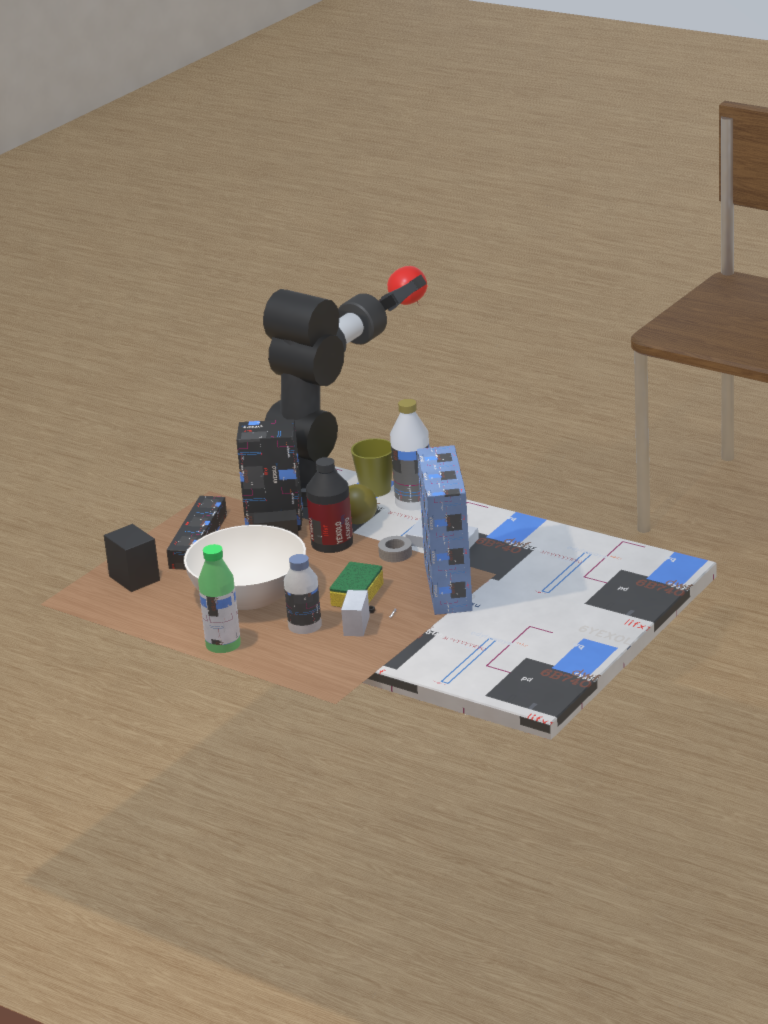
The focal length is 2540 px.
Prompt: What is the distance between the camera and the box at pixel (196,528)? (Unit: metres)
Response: 4.17

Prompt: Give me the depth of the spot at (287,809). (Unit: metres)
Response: 4.70

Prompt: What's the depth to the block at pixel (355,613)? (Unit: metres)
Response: 3.89

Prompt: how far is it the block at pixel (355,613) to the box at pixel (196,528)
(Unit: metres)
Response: 0.41

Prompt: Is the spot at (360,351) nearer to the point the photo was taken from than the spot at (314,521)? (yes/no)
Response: no

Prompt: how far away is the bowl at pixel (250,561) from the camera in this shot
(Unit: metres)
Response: 4.09

